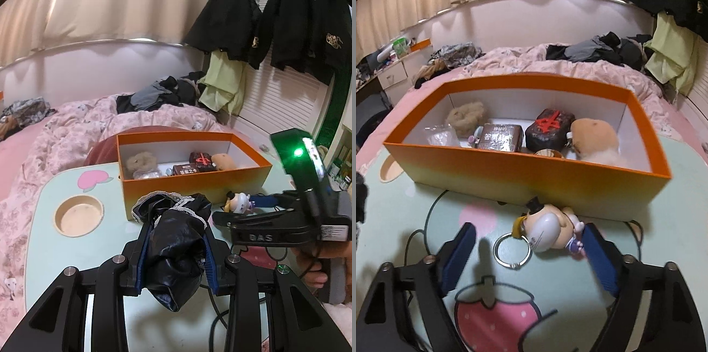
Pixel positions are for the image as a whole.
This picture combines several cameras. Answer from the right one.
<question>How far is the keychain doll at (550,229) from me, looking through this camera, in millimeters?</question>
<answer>The depth of the keychain doll at (550,229) is 95 millimeters.</answer>
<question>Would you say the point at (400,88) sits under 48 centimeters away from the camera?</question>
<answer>no</answer>
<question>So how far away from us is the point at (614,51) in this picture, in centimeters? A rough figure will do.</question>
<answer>In camera coordinates, the point at (614,51) has a depth of 68 centimeters.</answer>
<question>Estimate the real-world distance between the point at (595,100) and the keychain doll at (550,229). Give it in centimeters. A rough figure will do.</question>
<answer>The distance separating the point at (595,100) and the keychain doll at (550,229) is roughly 15 centimeters.</answer>
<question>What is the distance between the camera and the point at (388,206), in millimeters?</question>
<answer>In camera coordinates, the point at (388,206) has a depth of 144 millimeters.</answer>
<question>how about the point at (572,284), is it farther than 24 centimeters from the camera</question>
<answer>no</answer>
